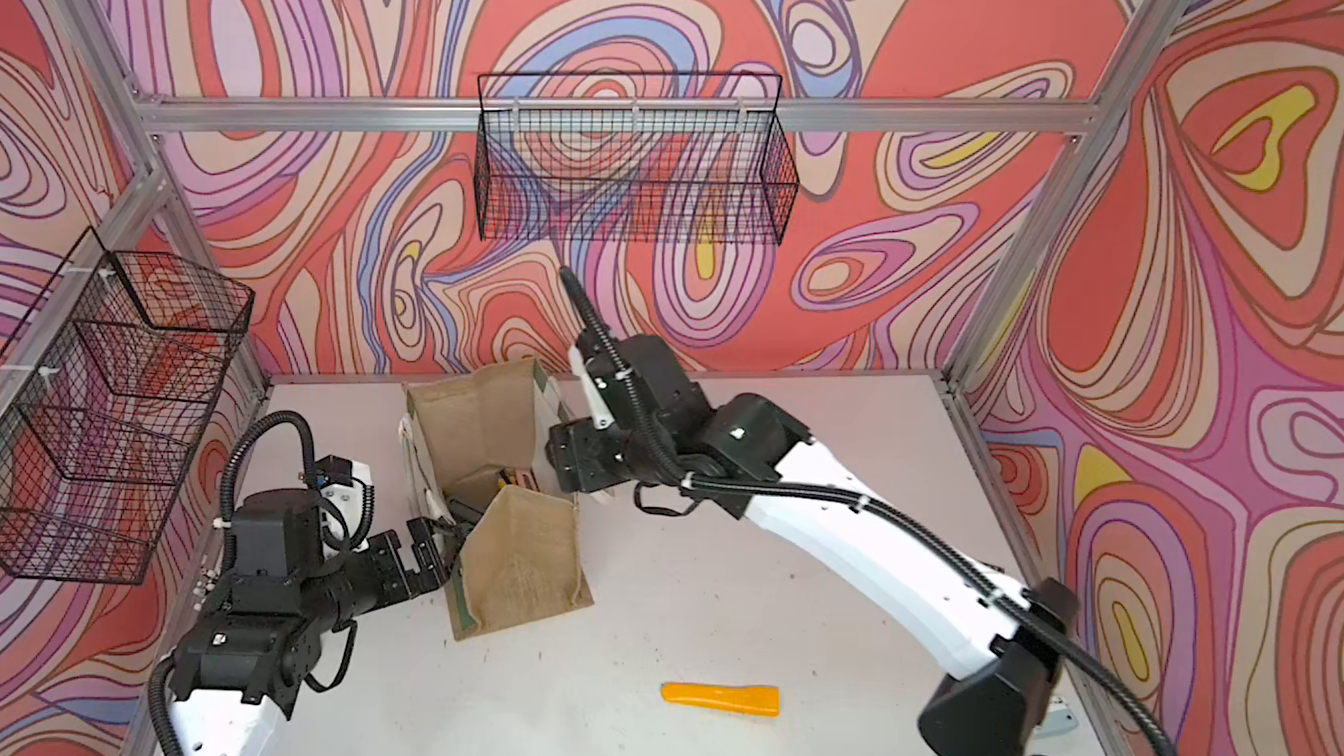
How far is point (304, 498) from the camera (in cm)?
58.0
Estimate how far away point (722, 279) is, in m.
1.13
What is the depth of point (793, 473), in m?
0.51
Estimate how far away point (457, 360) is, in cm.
124.6
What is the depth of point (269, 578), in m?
0.55
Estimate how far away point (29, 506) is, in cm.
71.5
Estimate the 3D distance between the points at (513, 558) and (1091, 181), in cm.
89.2
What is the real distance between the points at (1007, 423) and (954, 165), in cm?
40.5
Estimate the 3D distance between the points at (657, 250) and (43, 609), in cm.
88.6
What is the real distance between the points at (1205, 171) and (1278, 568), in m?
0.41
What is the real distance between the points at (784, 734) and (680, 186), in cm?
72.5
